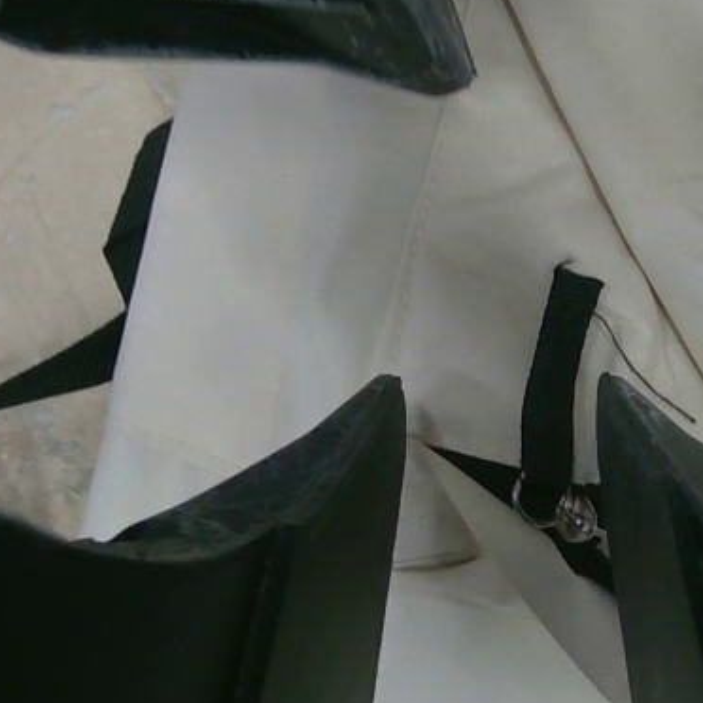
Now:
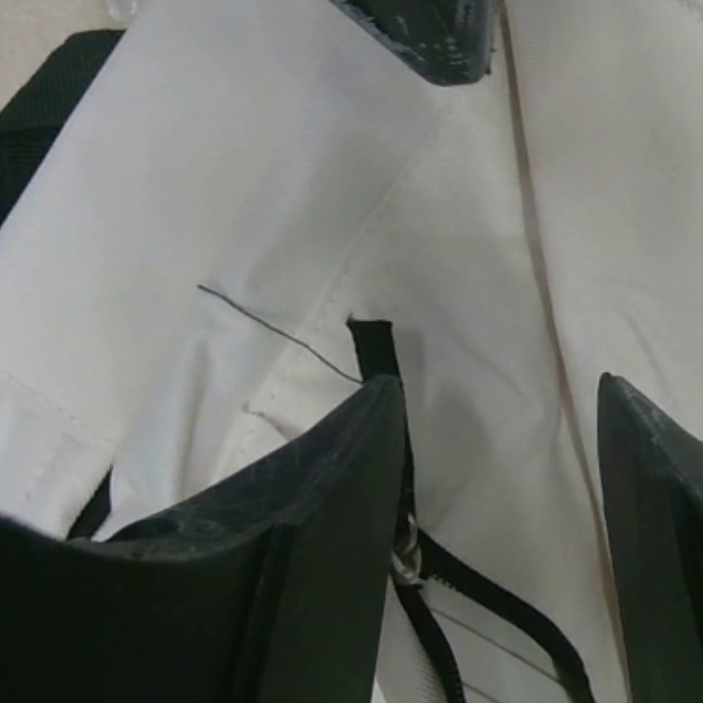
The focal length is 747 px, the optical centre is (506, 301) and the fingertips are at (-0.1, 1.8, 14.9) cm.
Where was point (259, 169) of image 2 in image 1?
[311, 189]
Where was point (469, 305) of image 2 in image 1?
[541, 248]
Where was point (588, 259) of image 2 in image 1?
[640, 166]
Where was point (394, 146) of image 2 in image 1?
[424, 123]
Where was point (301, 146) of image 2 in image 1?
[342, 155]
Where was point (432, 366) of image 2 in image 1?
[523, 318]
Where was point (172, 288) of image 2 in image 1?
[269, 321]
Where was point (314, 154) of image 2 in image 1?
[355, 158]
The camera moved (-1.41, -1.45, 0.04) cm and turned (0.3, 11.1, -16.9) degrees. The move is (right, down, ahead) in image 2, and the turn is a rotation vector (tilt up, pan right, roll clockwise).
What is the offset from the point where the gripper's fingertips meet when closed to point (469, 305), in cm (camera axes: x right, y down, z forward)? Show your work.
Same point in image 1: (541, 248)
Lens distortion: small
Without the rotation = (541, 248) rotated by (-0.3, -11.1, 16.9) degrees = (411, 243)
Shift in y = 243 - 305 = -62 px
Pixels from centre = 243 - 301 = -58 px
Depth = (focal length * move down - pixels from centre * move ahead) / shift = (747 * (-1.45) - (-58) * 0.04) / (-62) = (-1083.15 - (-2.32)) / (-62) = -1080.83 / (-62) = 17.4 cm
Right of the camera = (x - centre x) * depth / focal length = (469 - 506) * 17.4 / 747 = -0.9 cm
Down from the camera = (y - centre y) * depth / focal length = (305 - 301) * 17.4 / 747 = 0.1 cm
Offset = (right, down, depth) - fingertips = (-0.9, 0.1, 17.4) - (-0.1, 1.8, 14.9) = (-0.8, -1.7, 2.5) cm
Between the fingers? no
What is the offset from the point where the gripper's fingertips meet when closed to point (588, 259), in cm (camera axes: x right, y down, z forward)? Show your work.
Same point in image 1: (640, 166)
Lens distortion: small
Without the rotation = (640, 166) rotated by (-0.3, -11.1, 16.9) degrees = (528, 196)
Shift in y = 196 - 259 = -63 px
Pixels from centre = 196 - 301 = -105 px
Depth = (focal length * move down - pixels from centre * move ahead) / shift = (747 * (-1.45) - (-105) * 0.04) / (-63) = (-1083.15 - (-4.2)) / (-63) = -1078.95 / (-63) = 17.1 cm
Right of the camera = (x - centre x) * depth / focal length = (588 - 506) * 17.1 / 747 = 1.9 cm
Down from the camera = (y - centre y) * depth / focal length = (259 - 301) * 17.1 / 747 = -1.0 cm
Offset = (right, down, depth) - fingertips = (1.9, -1.0, 17.1) - (-0.1, 1.8, 14.9) = (2.0, -2.8, 2.2) cm
Between the fingers? no
